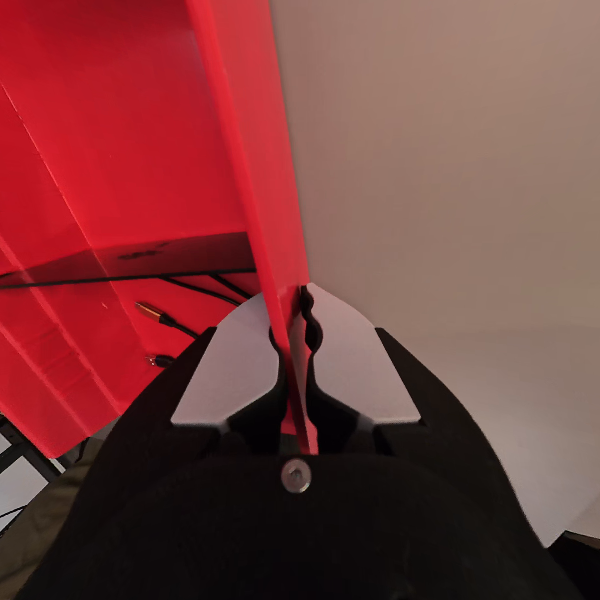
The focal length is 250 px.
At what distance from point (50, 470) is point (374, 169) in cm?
249.5

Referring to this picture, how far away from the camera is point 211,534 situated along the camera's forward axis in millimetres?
43

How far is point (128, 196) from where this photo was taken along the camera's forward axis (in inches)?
6.93

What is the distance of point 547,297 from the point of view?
151 millimetres

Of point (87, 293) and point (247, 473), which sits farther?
point (87, 293)

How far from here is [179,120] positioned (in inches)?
5.77

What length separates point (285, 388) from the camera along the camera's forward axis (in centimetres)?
7.9

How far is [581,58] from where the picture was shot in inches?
4.10

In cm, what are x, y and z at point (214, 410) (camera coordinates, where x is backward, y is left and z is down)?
(-6.7, 2.3, 2.9)

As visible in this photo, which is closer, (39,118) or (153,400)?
(153,400)

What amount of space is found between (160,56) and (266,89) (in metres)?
0.09

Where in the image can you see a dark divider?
(136, 259)

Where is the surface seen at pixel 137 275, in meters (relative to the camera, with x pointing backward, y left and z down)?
(-0.132, 0.085, -0.013)

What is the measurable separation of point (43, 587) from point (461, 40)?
0.21 metres

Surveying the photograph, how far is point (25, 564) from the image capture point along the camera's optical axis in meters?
0.34

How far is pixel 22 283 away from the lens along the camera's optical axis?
0.15m

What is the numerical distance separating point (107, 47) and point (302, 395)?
21.1 cm

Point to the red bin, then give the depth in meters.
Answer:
(253, 146), 0.074 meters

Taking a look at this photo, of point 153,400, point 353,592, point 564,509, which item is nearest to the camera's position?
point 353,592
